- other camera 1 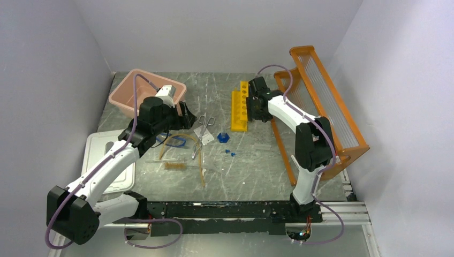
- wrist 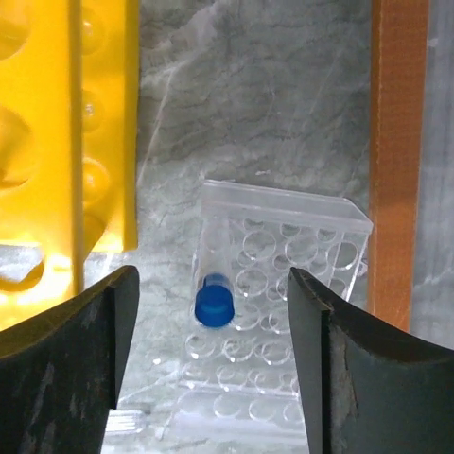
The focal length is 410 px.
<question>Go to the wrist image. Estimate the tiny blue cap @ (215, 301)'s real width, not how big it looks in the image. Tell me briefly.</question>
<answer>About 1.2 centimeters across.</answer>
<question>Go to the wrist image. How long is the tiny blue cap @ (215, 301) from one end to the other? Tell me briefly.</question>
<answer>Roughly 1.9 centimeters.</answer>
